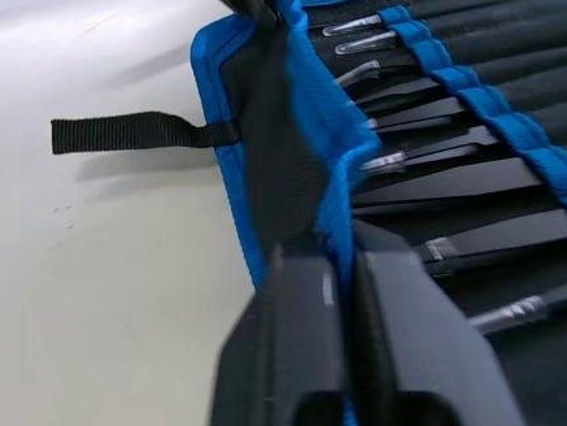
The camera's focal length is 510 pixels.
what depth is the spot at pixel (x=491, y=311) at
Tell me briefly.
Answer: Somewhere near 124 mm.
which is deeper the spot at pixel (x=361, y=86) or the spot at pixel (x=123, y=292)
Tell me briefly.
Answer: The spot at pixel (x=361, y=86) is the farther one.
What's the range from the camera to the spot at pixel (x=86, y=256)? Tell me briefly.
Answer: Somewhere near 171 mm.
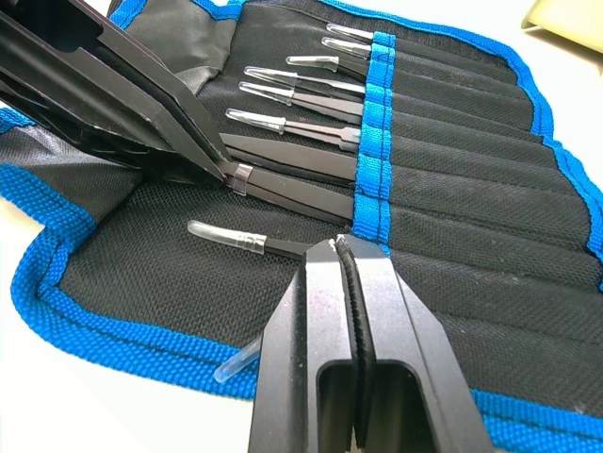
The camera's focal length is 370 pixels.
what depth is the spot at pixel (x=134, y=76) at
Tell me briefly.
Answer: Somewhere near 109 mm.
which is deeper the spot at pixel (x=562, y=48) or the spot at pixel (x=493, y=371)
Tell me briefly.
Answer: The spot at pixel (x=562, y=48) is the farther one.
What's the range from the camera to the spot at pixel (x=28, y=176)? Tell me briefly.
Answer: Somewhere near 103 mm.
